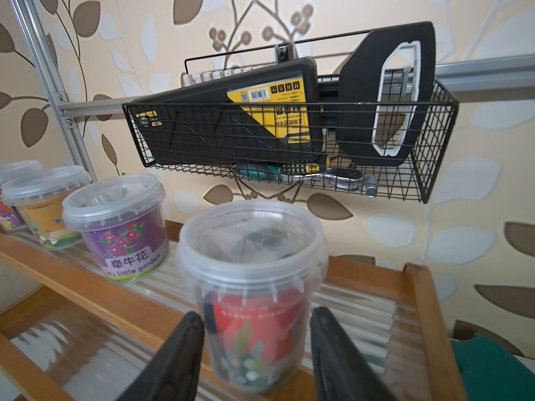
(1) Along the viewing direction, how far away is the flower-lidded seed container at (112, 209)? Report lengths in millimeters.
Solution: 153
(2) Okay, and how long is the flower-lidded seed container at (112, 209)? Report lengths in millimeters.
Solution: 84
